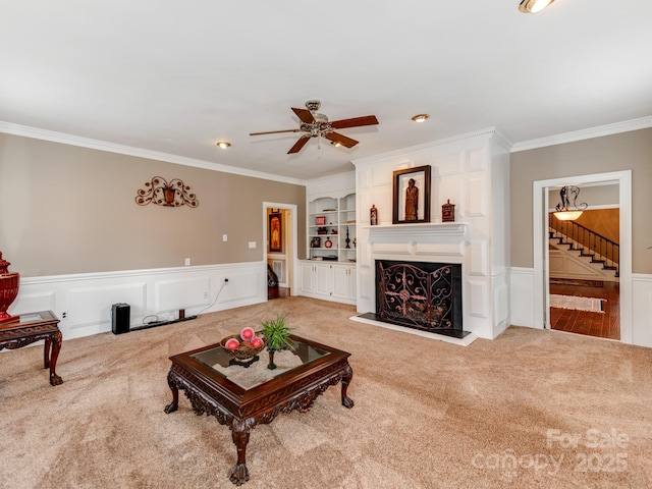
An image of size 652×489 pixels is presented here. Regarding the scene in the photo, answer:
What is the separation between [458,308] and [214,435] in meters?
3.21

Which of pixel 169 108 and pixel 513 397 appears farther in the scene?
pixel 169 108

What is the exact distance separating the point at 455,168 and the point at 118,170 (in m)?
4.62

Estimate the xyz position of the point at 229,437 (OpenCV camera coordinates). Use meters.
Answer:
(-0.63, 1.25, 1.98)

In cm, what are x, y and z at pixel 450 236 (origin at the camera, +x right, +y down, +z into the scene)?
(167, -10, 409)

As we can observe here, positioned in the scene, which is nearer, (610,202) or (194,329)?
(194,329)

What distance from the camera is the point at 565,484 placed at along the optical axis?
1594mm

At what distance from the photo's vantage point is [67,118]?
10.8ft

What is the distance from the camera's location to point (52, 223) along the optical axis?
3.78m

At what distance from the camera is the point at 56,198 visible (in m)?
3.80

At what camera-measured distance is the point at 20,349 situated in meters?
3.53

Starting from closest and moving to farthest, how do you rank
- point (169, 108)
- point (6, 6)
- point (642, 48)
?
point (6, 6)
point (642, 48)
point (169, 108)

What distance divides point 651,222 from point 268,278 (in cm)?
623

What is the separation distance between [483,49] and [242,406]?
278 centimetres

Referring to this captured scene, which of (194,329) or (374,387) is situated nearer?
(374,387)

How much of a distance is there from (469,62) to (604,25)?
2.55 feet

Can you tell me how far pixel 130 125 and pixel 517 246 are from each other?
17.0 ft

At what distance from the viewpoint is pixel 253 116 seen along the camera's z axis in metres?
3.26

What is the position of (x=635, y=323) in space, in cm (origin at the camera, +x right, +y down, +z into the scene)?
(360, 92, 356)

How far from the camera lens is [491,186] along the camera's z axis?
3.80 meters

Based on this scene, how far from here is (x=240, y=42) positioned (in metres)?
2.06

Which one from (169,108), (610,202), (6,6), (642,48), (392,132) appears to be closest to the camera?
(6,6)

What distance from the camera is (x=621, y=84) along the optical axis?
2660 millimetres
